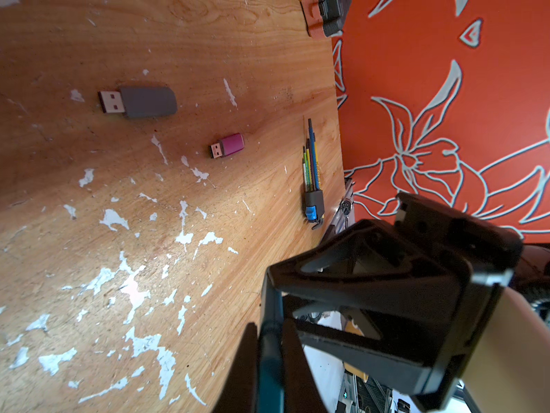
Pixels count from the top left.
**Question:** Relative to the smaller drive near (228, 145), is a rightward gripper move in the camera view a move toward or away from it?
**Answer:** away from

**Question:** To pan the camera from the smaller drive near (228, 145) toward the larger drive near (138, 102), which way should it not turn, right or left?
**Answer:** right

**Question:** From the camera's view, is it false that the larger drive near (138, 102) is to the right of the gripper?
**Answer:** yes

